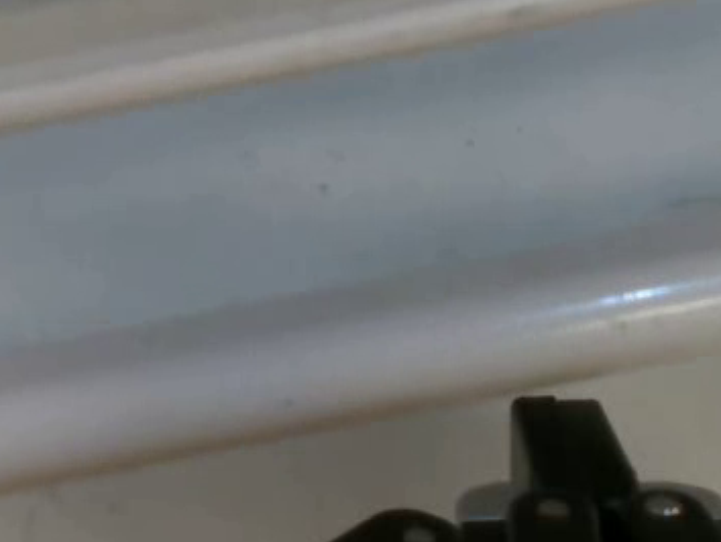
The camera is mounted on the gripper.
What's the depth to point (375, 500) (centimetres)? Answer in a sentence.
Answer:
The estimated depth of point (375, 500) from the camera is 28.2 cm.
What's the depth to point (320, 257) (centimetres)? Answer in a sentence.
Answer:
The estimated depth of point (320, 257) from the camera is 31.6 cm.
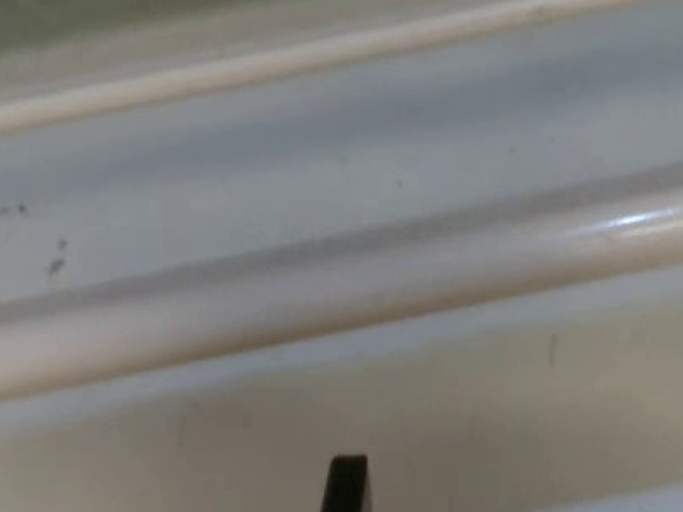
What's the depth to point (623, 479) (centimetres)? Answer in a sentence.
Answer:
The estimated depth of point (623, 479) from the camera is 28.5 cm.
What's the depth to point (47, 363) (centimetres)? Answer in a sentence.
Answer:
The estimated depth of point (47, 363) from the camera is 20.0 cm.
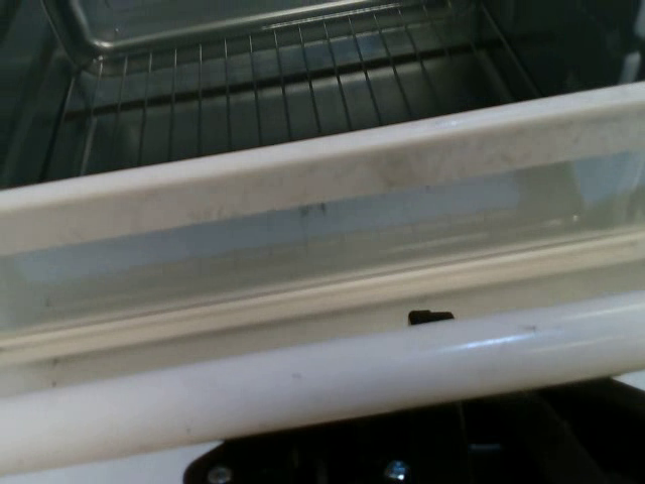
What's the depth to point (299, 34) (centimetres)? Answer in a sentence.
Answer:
The estimated depth of point (299, 34) from the camera is 58.5 cm.
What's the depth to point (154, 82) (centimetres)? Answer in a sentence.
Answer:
The estimated depth of point (154, 82) from the camera is 56.5 cm.
